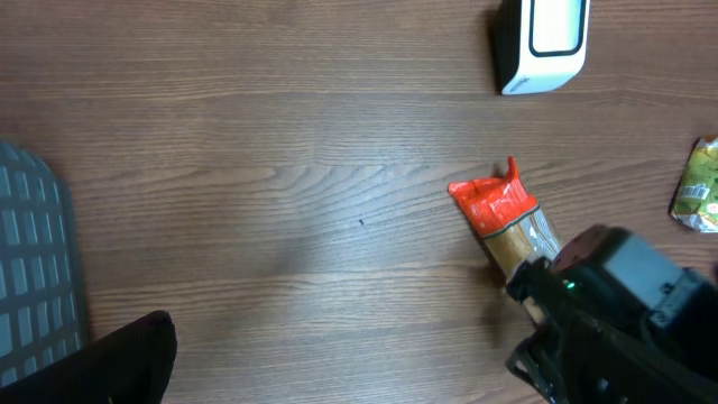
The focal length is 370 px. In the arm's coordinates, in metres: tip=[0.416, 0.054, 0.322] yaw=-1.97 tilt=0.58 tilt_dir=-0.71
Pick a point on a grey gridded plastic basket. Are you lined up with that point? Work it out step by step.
Grey gridded plastic basket: at (43, 324)
Going straight down, the gripper lands at: (303, 259)
Gap right in the image ≈ -0.205 m
Gap up in the image ≈ -0.045 m
Image right, in the arm's axes = (cos(yaw), sin(yaw)) = (cos(-1.97), sin(-1.97)) = (-0.389, -0.921)
Image up, in the arm's axes = (-sin(yaw), cos(yaw)) = (0.921, -0.389)
Move = gap right · image right + gap up · image up = -0.205 · (-0.389, -0.921) + (-0.045) · (0.921, -0.389) = (0.038, 0.206) m
Goal = tip + move = (0.416, 0.054) + (0.038, 0.206) = (0.454, 0.260) m
Distance to move = √(0.038² + 0.206²) = 0.209 m
Lined up (within 0.02 m)? 0.209 ≥ 0.02, so no
